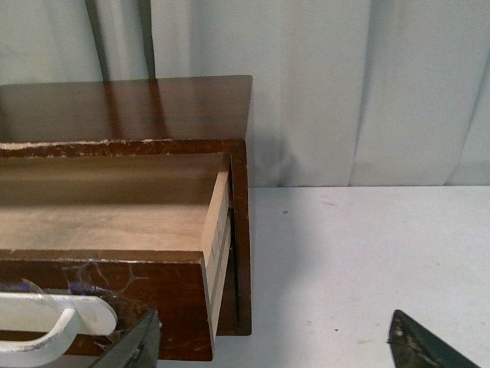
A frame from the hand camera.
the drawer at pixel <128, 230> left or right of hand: left
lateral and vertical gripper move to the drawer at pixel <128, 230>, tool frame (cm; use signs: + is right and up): (-10, -11)
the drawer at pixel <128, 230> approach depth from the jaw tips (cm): 24
